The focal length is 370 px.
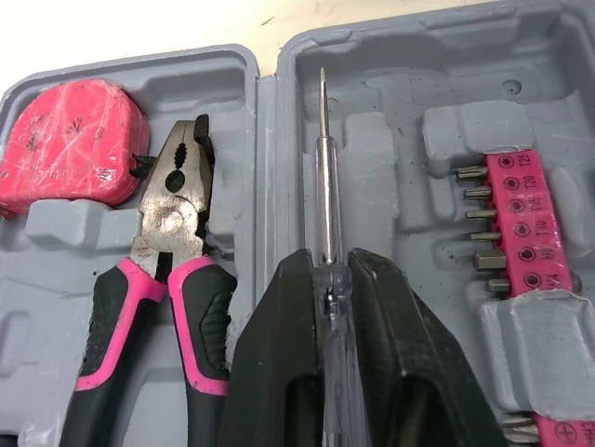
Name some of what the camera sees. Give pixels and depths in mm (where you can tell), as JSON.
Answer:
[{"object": "pink bit strips", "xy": [525, 234], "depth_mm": 110}, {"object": "clear-handled screwdriver", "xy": [323, 168]}, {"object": "pink tape measure", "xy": [70, 150], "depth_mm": 149}]

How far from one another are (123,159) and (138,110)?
0.092 feet

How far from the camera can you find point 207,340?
0.378 ft

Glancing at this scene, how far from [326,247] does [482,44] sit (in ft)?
0.344

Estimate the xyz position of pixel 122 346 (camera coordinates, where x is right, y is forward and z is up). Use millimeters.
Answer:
(-57, 118, -40)

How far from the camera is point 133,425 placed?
116 mm

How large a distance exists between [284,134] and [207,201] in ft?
0.124

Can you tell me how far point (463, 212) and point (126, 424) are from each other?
0.426ft

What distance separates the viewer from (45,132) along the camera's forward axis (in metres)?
0.155

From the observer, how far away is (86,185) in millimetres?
143

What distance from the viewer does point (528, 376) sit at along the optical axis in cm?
9.7

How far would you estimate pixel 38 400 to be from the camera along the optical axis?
0.122 m

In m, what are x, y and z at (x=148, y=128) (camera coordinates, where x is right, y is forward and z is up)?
(-0.067, 0.162, 0.042)

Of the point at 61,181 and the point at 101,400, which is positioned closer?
the point at 101,400

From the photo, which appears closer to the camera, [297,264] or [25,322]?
[297,264]

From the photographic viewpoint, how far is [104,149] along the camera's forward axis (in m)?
0.146

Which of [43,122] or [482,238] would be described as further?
[43,122]

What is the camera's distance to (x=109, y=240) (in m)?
0.140
